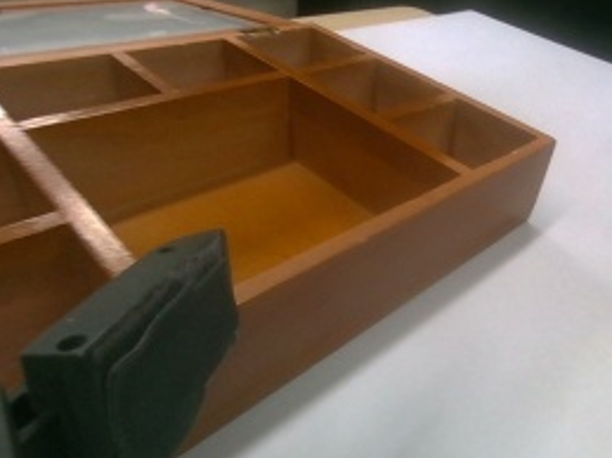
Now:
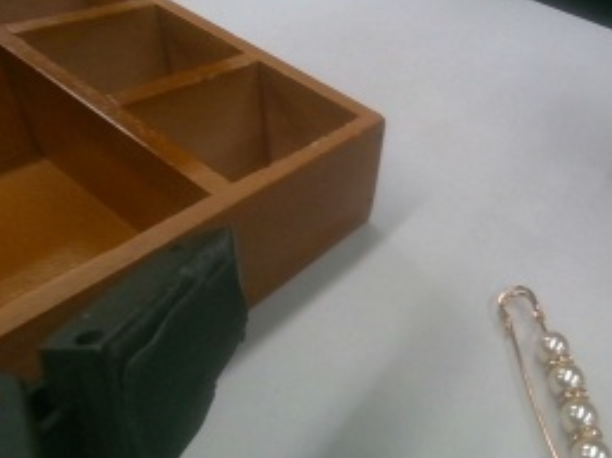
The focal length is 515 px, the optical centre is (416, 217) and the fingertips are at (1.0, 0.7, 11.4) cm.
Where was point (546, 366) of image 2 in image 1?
out of view
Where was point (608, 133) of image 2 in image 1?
out of view
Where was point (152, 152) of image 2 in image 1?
[416, 148]
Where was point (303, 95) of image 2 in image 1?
[493, 123]
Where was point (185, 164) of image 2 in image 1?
[439, 156]
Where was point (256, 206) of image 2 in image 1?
[480, 189]
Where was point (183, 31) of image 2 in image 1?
[395, 78]
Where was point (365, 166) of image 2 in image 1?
[538, 174]
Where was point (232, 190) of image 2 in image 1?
[473, 173]
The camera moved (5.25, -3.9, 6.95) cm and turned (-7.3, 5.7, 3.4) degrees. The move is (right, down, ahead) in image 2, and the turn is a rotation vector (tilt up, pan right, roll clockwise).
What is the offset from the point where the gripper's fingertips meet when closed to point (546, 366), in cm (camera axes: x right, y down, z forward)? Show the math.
In image 1: out of view, so can't triangulate
Depth by eye ≈ 17.7 cm
Right of the camera = (x - centre x) * depth / focal length = (546 - 416) * 17.7 / 515 = 4.5 cm
Down from the camera = (y - centre y) * depth / focal length = (366 - 217) * 17.7 / 515 = 5.1 cm
Offset = (right, down, depth) - fingertips = (4.5, 5.1, 17.7) - (1.0, 0.7, 11.4) = (3.5, 4.4, 6.3) cm
Between the fingers? no
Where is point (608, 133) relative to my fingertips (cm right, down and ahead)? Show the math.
In image 1: out of view, so can't triangulate
Depth by eye ≈ 31.0 cm
Right of the camera = (x - centre x) * depth / focal length = (608 - 416) * 31.0 / 515 = 11.6 cm
Down from the camera = (y - centre y) * depth / focal length = (133 - 217) * 31.0 / 515 = -5.1 cm
Offset = (right, down, depth) - fingertips = (11.6, -5.1, 31.0) - (1.0, 0.7, 11.4) = (10.6, -5.8, 19.6) cm
Between the fingers? no
